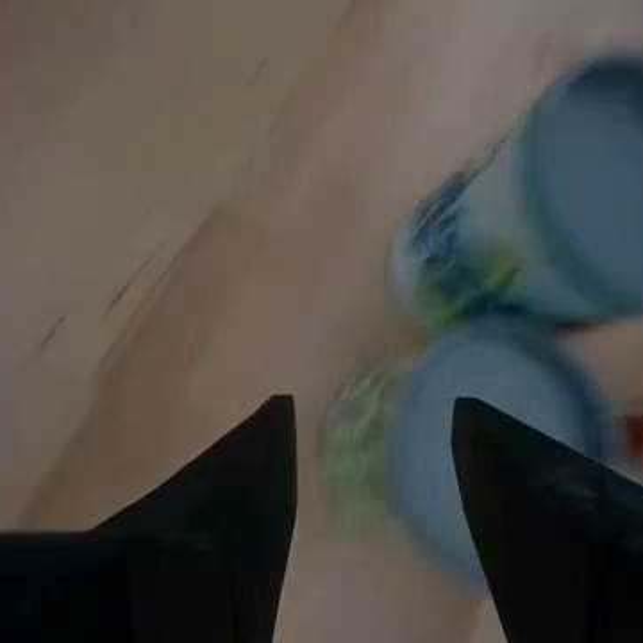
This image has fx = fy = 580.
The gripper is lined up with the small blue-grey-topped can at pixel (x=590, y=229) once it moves 5 centimeters right and 3 centimeters up.
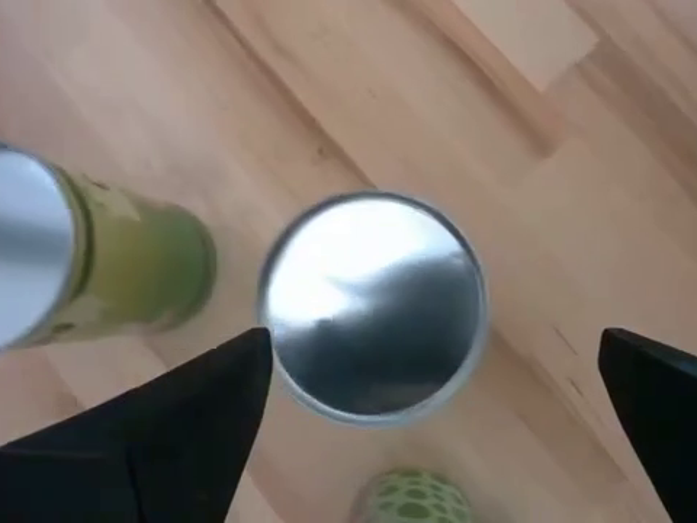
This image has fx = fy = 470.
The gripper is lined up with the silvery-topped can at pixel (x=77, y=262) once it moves 11 centimeters left and 1 centimeter up.
